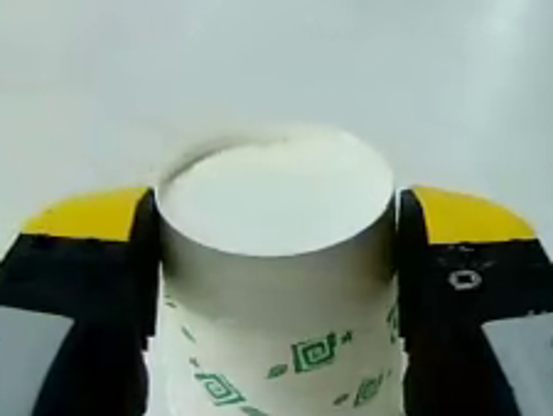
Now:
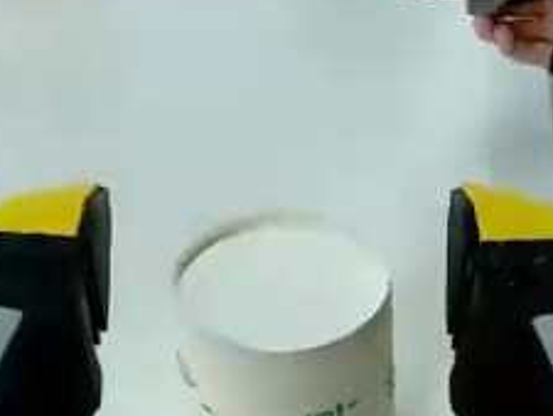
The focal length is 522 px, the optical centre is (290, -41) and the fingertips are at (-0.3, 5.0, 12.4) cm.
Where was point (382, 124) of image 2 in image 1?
[411, 85]
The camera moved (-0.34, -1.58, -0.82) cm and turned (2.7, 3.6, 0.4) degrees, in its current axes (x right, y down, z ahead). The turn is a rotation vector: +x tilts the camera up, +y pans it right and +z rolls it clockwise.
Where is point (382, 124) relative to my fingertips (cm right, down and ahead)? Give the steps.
In image 1: (411, 85)
Lens distortion: too large to triangulate
Depth ≈ 36.4 cm
Right of the camera ≈ 6.7 cm
Down from the camera ≈ 12.0 cm
Offset = (right, down, depth) - fingertips = (6.7, 12.0, 36.4) - (-0.3, 5.0, 12.4) = (7.0, 7.0, 24.0) cm
Is that point where the fingertips would close? no
